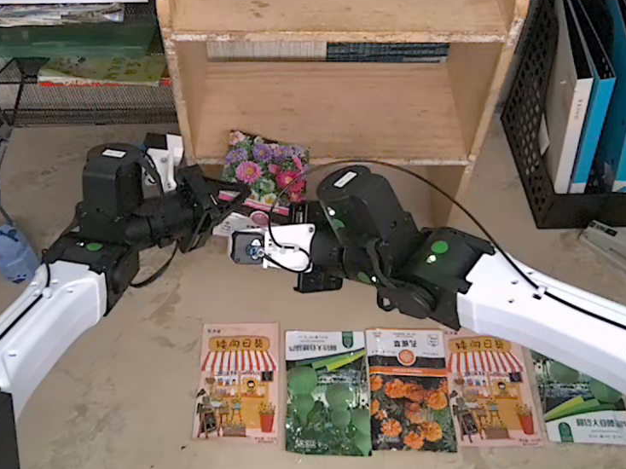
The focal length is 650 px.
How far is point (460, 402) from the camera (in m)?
0.88
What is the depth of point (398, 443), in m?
0.84
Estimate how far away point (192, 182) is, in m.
0.75
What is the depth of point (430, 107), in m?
0.94
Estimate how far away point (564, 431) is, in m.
0.86
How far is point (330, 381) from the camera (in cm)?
89.9
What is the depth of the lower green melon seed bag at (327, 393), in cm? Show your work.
Physical size ≈ 11.3 cm
Edge pixels: (286, 393), (368, 393)
Size in pixels = 368 - 286 = 82 px
Depth = focal length * physical size / size in pixels = 650 * 11.3 / 82 = 89.6 cm
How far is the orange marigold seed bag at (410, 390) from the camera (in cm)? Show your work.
Physical size ≈ 11.8 cm
Edge pixels: (367, 392), (452, 388)
Size in pixels = sqrt((452 - 367)^2 + (392 - 388)^2) = 85 px
Depth = focal length * physical size / size in pixels = 650 * 11.8 / 85 = 90.2 cm
